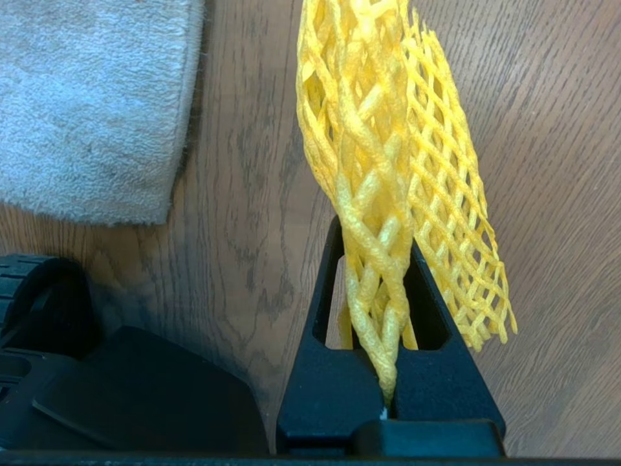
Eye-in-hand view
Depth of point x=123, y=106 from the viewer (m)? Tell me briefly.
Maybe 0.384 metres.
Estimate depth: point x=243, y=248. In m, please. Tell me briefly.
Maybe 0.470 metres.
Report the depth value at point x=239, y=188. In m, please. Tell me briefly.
Roughly 0.437 metres from the viewpoint.
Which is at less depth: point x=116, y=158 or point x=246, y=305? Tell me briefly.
Point x=116, y=158.
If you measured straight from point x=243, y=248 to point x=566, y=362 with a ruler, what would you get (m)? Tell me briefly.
My estimate is 0.424 metres.
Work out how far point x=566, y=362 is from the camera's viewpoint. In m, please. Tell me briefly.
0.499 metres from the camera.
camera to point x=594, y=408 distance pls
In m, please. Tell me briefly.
About 0.530 metres from the camera.
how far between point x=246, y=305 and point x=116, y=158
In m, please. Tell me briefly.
Close to 0.218 metres.
